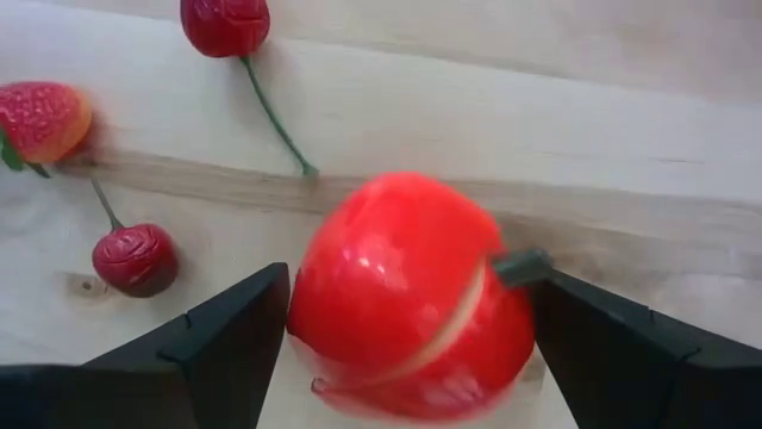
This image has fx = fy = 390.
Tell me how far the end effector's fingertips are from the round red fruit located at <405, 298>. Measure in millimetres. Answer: 29
